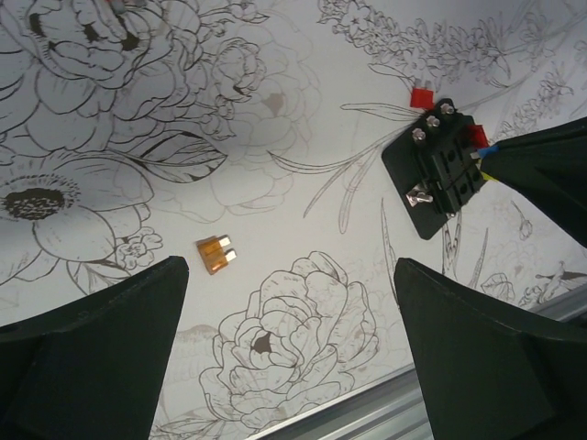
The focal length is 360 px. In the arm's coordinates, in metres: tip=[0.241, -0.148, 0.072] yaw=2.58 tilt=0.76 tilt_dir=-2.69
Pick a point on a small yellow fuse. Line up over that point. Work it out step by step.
Small yellow fuse: pixel (211, 247)
Spot straight below the gripper: (229, 226)
Error right in the image ~ -0.012 m
Error up in the image ~ -0.011 m
Image right, in the arm's axes = (cos(yaw), sin(yaw)) = (cos(2.58), sin(2.58)) = (-0.846, 0.533)
Image up, in the arm's axes = (-sin(yaw), cos(yaw)) = (-0.533, -0.846)
Move = error right * image right + error up * image up = -0.012 * (-0.846, 0.533) + (-0.011) * (-0.533, -0.846) = (0.016, 0.003) m
Goal = tip + move = (0.241, -0.148) + (0.016, 0.003) = (0.257, -0.145) m
Distance to move = sqrt(0.016**2 + 0.003**2) = 0.016 m
Lined up to begin with (within 0.02 m)? 0.016 < 0.02, so yes
